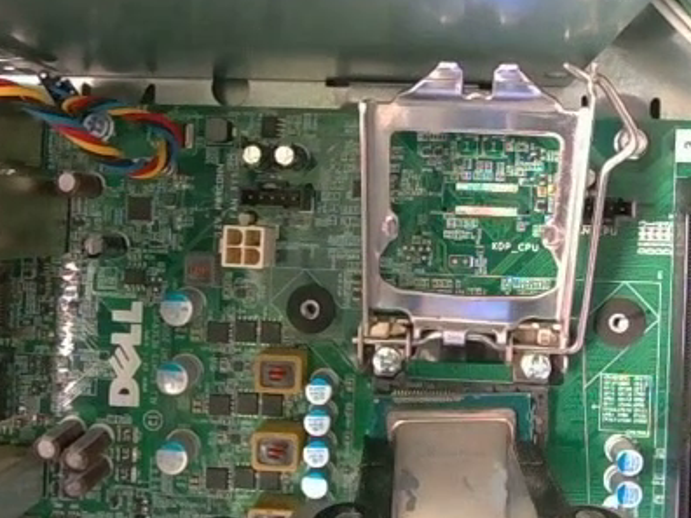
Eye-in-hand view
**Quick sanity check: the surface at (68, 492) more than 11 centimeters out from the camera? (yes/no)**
Yes.

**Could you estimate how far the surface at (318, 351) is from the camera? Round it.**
It's about 17 centimeters away.

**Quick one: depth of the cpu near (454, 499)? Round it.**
Maybe 16 centimeters.

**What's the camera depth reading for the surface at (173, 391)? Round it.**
I'd estimate 17 centimeters.

